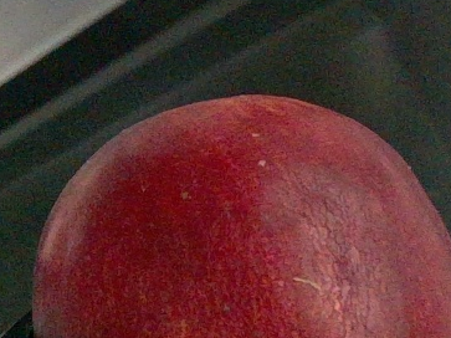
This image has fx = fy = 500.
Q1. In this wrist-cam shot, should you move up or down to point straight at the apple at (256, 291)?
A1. The answer is up.

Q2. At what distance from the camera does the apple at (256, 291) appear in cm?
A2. Roughly 6.1 cm from the viewpoint.

